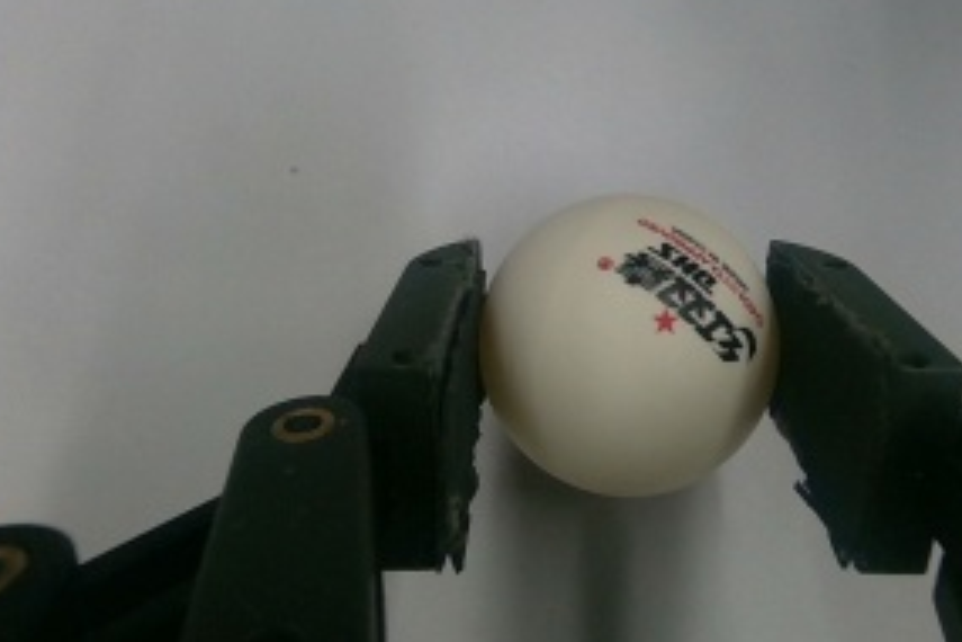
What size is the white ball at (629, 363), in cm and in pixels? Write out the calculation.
True size ≈ 3.2 cm
Edges: (629, 197), (629, 495)
Size in pixels = 495 - 197 = 298 px
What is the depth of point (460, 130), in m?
0.146
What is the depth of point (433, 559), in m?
0.073
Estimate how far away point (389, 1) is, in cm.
15.5
